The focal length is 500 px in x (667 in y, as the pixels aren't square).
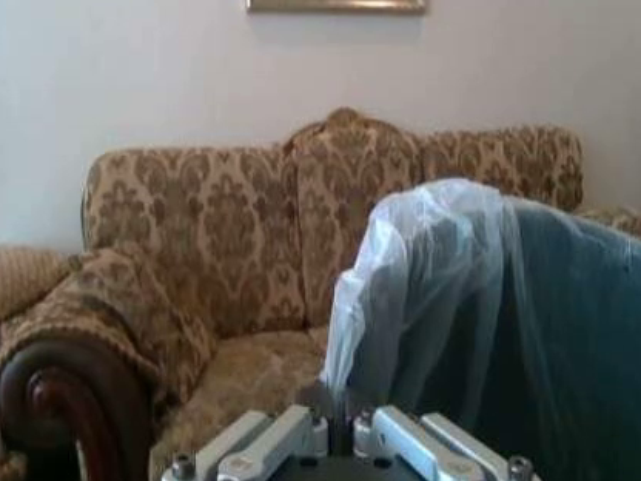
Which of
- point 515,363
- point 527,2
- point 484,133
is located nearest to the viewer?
point 515,363

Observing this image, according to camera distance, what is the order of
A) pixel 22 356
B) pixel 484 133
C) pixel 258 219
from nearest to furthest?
pixel 22 356 < pixel 258 219 < pixel 484 133

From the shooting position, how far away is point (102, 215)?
67.53 inches

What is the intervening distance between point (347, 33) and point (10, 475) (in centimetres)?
178.9

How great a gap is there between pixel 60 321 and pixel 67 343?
52mm

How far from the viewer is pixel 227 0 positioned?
2087 millimetres

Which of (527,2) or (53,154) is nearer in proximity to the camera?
(53,154)

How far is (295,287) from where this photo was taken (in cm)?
189.8

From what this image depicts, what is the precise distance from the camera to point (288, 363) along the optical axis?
5.022 ft

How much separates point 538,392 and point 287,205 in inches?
65.56

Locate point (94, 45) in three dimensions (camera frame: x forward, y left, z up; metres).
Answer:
(1.951, 0.902, 0.584)

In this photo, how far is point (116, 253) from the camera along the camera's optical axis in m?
1.38

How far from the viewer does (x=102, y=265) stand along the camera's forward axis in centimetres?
132.0

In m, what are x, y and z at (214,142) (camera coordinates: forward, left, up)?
(2.124, 0.456, 0.317)

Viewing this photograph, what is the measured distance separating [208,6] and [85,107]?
58.7 cm

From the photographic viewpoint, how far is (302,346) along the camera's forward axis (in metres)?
1.72

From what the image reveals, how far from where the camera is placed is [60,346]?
3.769 feet

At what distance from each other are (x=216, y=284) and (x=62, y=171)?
2.434 feet

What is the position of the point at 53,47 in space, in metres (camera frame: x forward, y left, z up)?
(1.909, 1.048, 0.568)

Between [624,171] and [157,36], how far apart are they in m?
2.45

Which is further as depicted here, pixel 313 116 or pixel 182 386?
pixel 313 116

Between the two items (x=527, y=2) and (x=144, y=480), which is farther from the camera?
(x=527, y=2)

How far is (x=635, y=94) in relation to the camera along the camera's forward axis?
271.5cm
